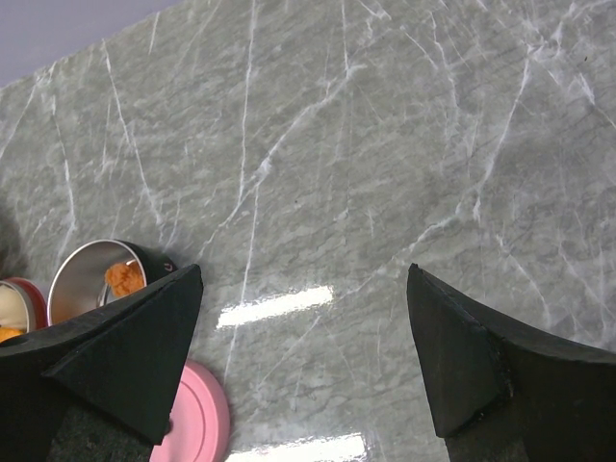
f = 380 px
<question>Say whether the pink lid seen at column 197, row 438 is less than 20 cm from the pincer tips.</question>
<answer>nope</answer>
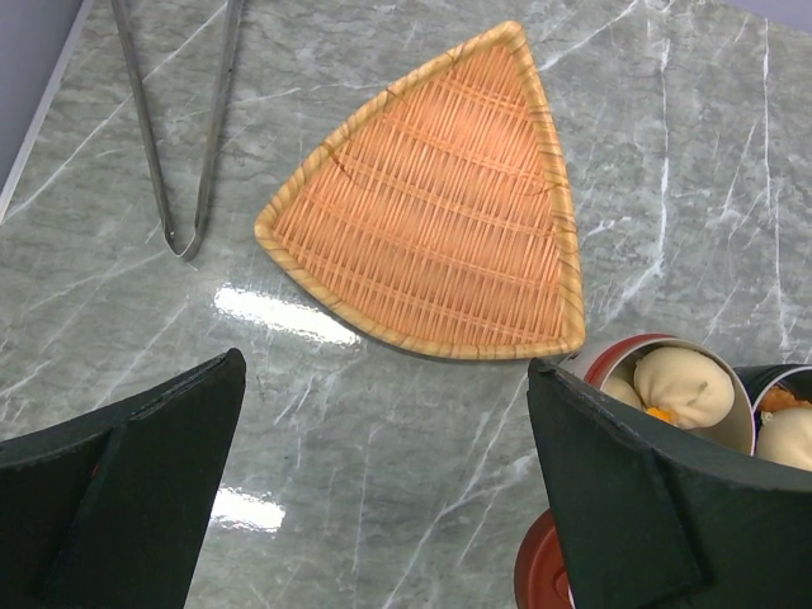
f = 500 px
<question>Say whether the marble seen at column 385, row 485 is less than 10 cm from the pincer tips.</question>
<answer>nope</answer>
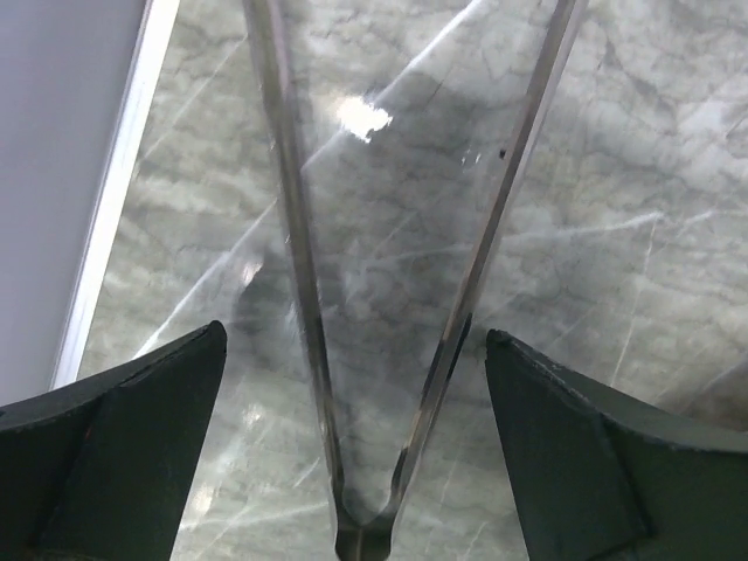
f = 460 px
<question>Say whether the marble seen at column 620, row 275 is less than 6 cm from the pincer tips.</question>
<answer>nope</answer>
